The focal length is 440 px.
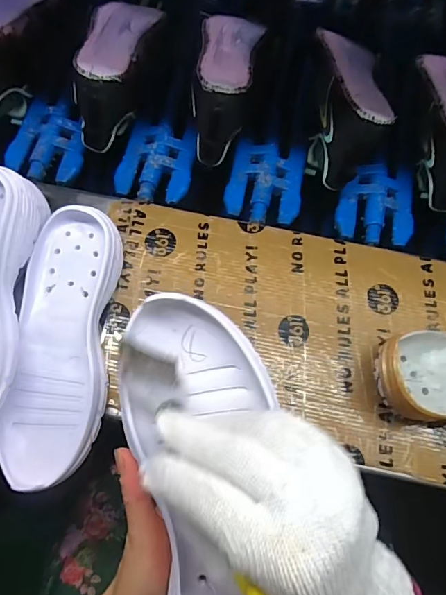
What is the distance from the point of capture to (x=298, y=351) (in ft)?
1.440

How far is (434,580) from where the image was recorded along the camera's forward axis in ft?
2.988

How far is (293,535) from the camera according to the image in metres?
0.174

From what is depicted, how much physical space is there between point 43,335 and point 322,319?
0.278 m

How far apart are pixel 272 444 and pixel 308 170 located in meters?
0.481

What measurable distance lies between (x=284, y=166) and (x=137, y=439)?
40.8 centimetres

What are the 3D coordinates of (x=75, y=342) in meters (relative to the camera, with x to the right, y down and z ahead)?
(-0.141, 0.043, 0.416)

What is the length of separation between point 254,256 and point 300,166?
16.8cm

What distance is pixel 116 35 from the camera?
1.708ft

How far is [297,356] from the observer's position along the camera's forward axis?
43.7cm

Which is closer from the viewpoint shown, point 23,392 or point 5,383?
point 5,383

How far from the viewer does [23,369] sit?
0.408m

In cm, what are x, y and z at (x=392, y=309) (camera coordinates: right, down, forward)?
(17.8, 1.3, 46.0)

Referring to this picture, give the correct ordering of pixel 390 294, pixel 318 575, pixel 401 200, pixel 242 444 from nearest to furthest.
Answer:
1. pixel 318 575
2. pixel 242 444
3. pixel 390 294
4. pixel 401 200

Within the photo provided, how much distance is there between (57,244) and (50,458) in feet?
0.675

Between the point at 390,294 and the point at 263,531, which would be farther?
the point at 390,294

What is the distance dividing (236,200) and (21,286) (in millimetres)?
271

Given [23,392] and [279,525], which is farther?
[23,392]

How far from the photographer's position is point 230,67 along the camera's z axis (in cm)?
49.4

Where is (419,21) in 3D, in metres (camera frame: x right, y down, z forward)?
(0.305, -0.427, 0.692)

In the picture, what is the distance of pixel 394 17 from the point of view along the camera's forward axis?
2.284ft

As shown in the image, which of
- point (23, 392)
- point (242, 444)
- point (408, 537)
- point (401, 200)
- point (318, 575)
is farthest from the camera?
point (408, 537)

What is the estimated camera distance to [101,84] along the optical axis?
47.3 cm
